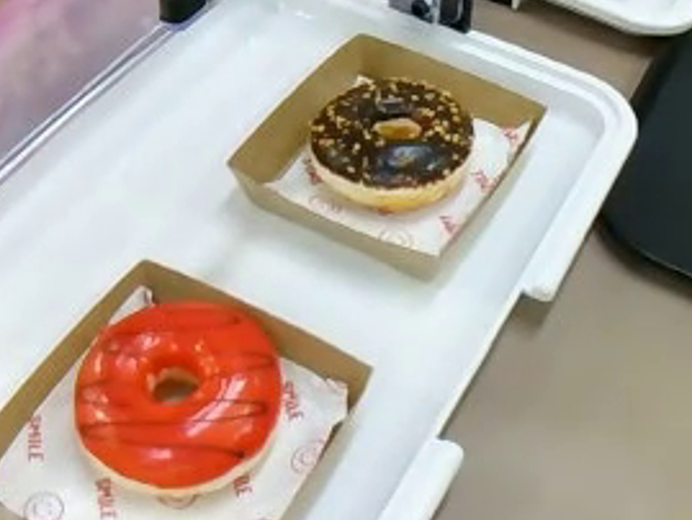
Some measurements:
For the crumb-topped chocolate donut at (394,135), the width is 0.09 metres.
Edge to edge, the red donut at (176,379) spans 0.09 metres.
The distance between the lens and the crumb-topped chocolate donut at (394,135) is 0.53 metres.
